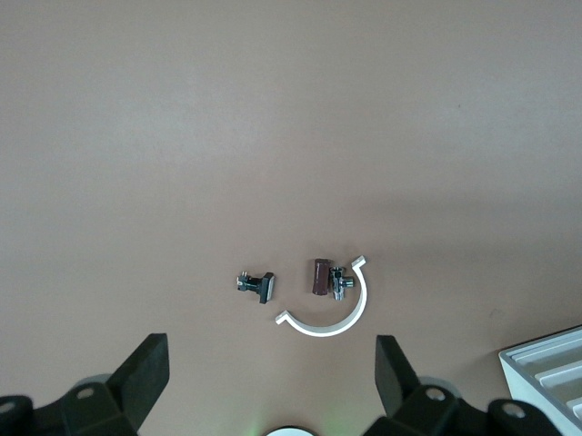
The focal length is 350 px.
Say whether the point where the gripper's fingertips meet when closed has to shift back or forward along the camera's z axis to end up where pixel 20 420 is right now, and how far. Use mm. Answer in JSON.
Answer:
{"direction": "back", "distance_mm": 70}

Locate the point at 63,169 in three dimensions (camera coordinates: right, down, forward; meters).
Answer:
(-0.415, -0.095, 0.629)

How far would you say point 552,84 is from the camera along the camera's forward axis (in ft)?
1.912

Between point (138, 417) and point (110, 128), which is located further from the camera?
point (110, 128)

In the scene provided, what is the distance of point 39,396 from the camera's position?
71.3cm

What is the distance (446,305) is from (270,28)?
58.2 cm

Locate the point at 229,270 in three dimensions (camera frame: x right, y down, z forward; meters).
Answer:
(-0.119, 0.090, 0.655)

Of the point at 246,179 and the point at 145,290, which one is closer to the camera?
the point at 246,179

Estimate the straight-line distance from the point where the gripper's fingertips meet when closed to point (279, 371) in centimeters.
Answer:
57.5

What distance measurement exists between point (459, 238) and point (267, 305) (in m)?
0.373

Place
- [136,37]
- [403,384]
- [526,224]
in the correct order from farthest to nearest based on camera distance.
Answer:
[526,224] → [136,37] → [403,384]

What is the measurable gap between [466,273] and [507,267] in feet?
0.251

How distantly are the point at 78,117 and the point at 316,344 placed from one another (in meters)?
0.598

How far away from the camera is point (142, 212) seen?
640 mm

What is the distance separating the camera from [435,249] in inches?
25.15

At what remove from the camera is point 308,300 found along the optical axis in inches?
26.07

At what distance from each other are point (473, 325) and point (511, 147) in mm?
333

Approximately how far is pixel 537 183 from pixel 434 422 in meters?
0.663

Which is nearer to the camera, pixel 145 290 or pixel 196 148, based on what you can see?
pixel 196 148

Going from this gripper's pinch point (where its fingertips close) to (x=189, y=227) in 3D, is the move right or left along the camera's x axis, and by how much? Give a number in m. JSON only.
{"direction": "left", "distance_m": 0.180}

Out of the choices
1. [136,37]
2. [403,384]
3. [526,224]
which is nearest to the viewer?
[403,384]

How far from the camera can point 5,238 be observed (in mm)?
654

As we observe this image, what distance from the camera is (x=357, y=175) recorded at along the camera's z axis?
2.028 ft

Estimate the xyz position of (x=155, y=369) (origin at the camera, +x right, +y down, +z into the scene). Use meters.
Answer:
(-0.054, 0.058, 0.137)

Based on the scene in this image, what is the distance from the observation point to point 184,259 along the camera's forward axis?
2.146ft

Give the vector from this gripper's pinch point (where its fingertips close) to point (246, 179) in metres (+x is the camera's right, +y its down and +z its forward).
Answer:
(-0.073, -0.137, 0.460)

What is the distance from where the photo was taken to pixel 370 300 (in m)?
0.659
